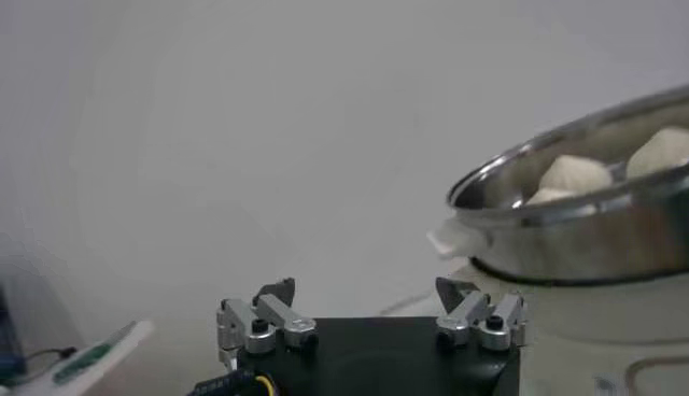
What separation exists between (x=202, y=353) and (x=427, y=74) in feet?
2.287

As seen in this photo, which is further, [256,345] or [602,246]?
[602,246]

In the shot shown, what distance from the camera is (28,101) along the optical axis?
0.642 m

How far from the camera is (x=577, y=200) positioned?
0.245 metres

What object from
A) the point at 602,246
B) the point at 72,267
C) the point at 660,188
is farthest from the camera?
the point at 72,267

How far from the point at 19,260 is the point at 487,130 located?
0.934 m

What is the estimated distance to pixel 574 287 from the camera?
0.270m

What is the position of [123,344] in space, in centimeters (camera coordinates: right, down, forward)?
(-33.1, 21.1, 51.5)

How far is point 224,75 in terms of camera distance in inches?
24.87

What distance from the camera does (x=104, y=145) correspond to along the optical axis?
0.654 m

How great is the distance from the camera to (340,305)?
69.8 centimetres

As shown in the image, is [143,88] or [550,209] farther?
[143,88]

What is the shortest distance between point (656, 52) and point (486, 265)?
584 mm

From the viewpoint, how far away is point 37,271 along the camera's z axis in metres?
0.692

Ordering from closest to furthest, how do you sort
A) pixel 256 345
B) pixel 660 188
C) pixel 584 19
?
1. pixel 256 345
2. pixel 660 188
3. pixel 584 19

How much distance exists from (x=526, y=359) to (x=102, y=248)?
0.742 metres

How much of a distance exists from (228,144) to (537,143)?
508 millimetres

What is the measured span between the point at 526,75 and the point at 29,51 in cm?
89.1

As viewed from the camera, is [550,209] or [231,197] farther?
[231,197]

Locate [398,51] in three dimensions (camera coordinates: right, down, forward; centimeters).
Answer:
(9.0, -26.5, 62.2)

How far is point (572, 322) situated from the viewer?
0.291 meters

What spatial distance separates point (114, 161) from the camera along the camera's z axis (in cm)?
65.8

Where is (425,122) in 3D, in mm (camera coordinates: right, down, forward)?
(141, -143, 641)
